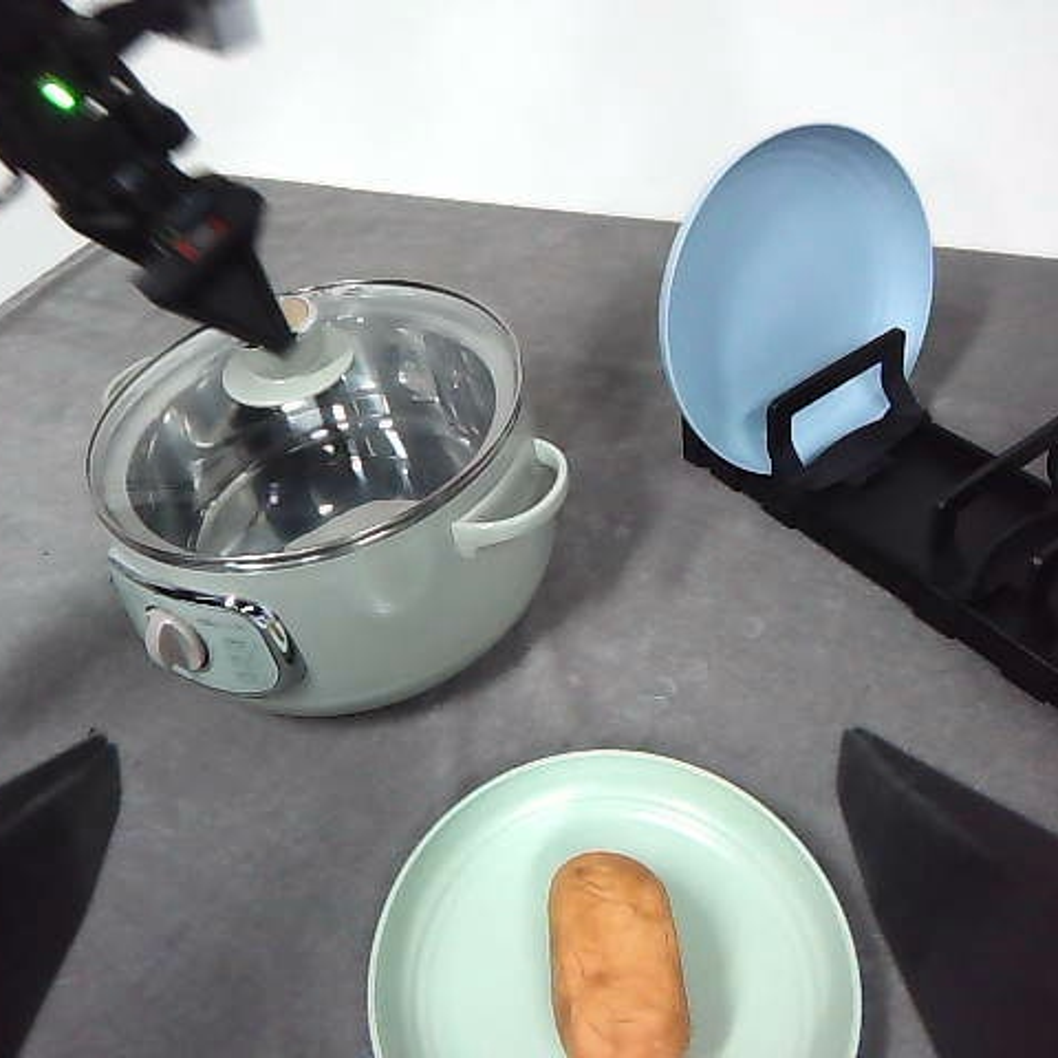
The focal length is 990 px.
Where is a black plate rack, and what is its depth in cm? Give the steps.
Pixel: (997, 519)
Edges: (918, 613), (1052, 419)
Span in the image = sqrt((1052 - 918)**2 + (613 - 419)**2) = 236 px
Actual span ~ 12.0 cm
Distance = focal length * actual span / span in the image = 990 * 12.0 / 236 = 50.3 cm
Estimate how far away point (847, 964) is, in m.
0.405
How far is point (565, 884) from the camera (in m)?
0.424
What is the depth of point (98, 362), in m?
0.881
